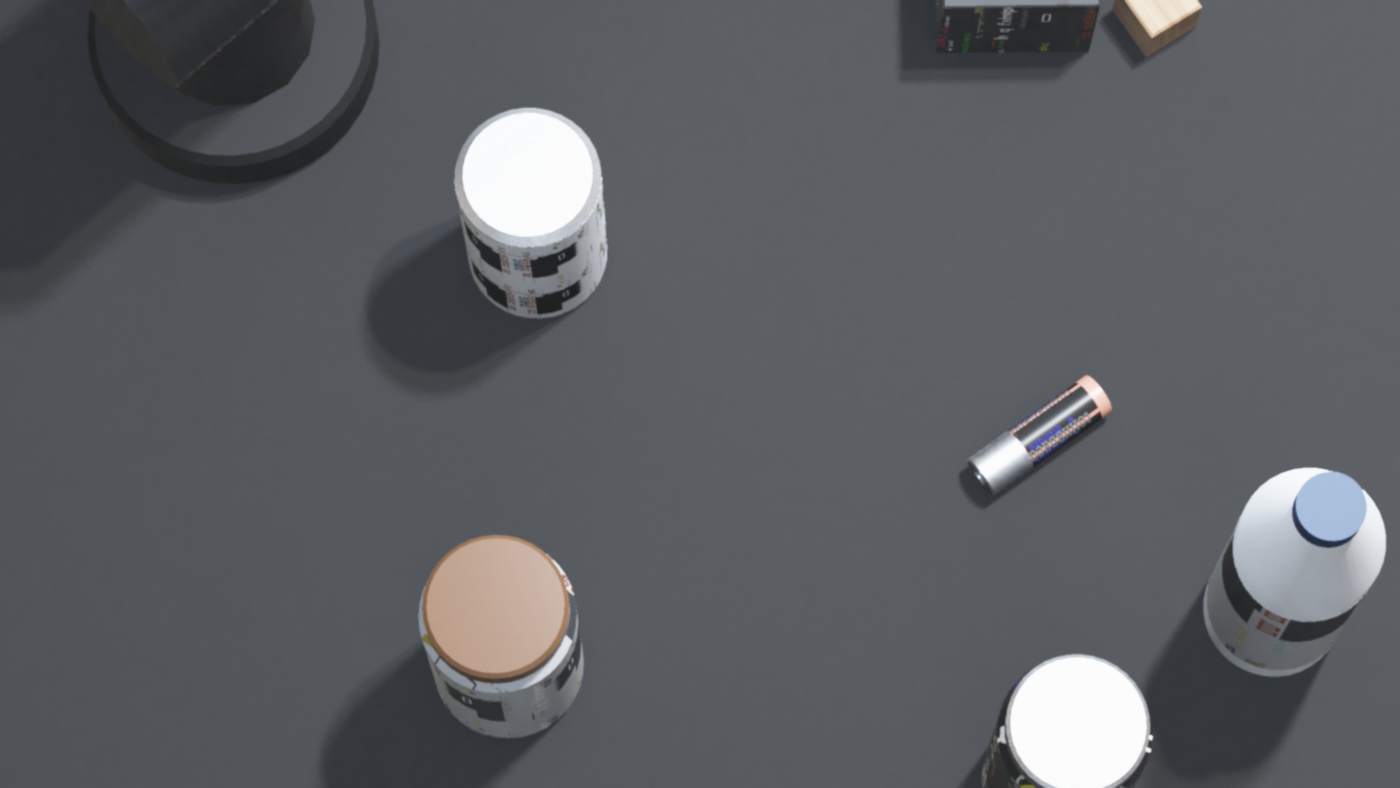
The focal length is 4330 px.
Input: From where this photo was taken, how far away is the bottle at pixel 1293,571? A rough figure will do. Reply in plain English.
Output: 1.9 metres from the camera.
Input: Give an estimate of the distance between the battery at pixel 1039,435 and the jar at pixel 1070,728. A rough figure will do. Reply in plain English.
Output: Looks like 0.2 metres.
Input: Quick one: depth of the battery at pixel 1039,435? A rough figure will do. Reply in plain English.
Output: Roughly 2.0 metres.
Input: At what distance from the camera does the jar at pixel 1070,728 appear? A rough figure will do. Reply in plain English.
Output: It's about 1.9 metres away.
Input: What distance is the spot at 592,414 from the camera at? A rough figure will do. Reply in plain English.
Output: That's 2.0 metres.
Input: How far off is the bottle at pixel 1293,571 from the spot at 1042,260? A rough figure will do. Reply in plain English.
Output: 0.3 metres
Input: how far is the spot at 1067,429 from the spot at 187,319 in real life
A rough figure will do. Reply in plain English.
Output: Just about 0.4 metres.
